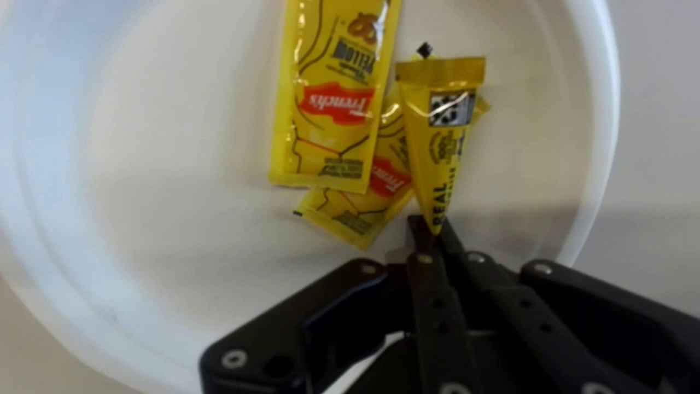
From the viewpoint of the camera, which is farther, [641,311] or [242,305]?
[242,305]

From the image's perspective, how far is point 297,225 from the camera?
0.169 m

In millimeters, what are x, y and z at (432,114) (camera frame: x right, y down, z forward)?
(28, -29, 139)

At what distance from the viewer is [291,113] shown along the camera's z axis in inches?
5.82

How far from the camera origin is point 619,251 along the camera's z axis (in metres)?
0.190

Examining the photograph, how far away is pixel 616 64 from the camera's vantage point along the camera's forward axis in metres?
0.156

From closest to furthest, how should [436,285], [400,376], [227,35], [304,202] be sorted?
[400,376], [436,285], [227,35], [304,202]

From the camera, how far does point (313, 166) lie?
0.508 feet

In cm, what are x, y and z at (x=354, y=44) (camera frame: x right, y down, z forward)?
(0.1, -5.4, 14.0)

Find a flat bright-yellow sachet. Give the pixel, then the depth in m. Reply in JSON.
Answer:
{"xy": [442, 112], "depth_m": 0.138}

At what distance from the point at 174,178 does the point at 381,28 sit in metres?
0.095

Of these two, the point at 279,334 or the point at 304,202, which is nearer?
the point at 279,334

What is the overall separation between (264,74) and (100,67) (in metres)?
0.056

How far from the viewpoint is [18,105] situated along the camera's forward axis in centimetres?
13.7

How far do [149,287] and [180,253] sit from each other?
2.2 cm

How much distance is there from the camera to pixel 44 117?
141 millimetres

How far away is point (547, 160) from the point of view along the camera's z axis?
168mm

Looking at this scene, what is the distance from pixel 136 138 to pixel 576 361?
151 mm
